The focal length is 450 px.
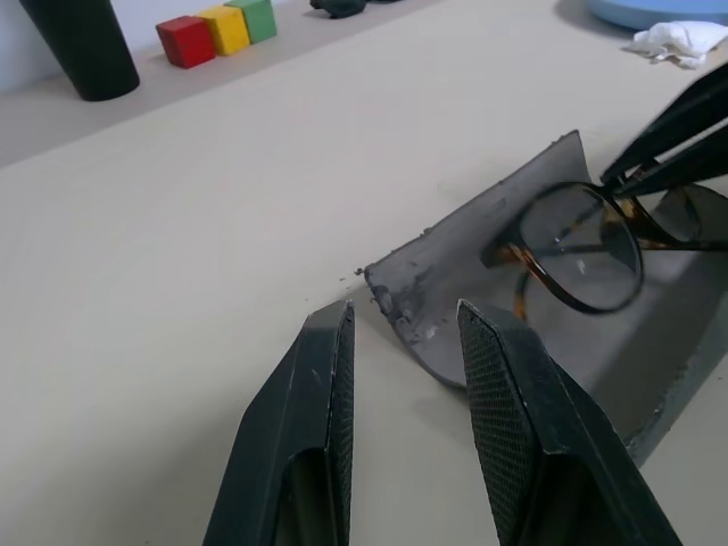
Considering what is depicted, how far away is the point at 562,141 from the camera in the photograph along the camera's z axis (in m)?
0.204

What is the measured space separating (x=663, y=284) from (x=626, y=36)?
1.087 ft

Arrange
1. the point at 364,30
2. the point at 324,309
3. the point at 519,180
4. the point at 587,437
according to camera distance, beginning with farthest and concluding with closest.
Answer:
the point at 364,30 > the point at 519,180 > the point at 324,309 > the point at 587,437

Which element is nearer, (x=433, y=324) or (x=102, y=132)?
(x=433, y=324)

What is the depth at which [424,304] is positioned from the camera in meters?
0.186

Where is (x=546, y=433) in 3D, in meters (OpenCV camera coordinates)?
(0.024, 0.021, 0.059)

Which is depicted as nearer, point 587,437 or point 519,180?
point 587,437

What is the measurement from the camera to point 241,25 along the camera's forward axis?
1.613 feet

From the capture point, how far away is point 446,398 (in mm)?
166

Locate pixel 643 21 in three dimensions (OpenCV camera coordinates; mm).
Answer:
(256, -234, 407)

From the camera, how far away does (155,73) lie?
46.7 cm

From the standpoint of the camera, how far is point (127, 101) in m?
0.422

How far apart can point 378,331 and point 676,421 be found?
0.112 metres

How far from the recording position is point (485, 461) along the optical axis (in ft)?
0.266

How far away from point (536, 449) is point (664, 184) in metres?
0.136

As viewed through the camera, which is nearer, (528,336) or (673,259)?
(528,336)

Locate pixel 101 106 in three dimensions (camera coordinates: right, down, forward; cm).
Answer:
(-24.7, -16.0, 41.9)

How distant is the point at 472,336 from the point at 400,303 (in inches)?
3.57

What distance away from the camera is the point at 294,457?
5.8cm

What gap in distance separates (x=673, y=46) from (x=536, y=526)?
446 mm

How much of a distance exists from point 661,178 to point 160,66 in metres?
0.500

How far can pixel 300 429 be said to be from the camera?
0.061 m

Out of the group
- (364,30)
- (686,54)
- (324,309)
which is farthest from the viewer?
(364,30)
